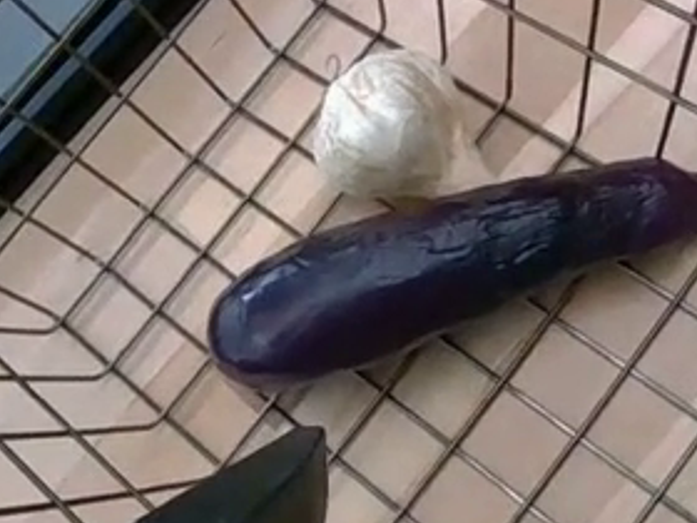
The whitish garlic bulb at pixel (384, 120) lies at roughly 9.6 inches from the camera.
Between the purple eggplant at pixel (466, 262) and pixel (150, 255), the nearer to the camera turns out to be the purple eggplant at pixel (466, 262).
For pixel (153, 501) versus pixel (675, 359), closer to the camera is pixel (675, 359).
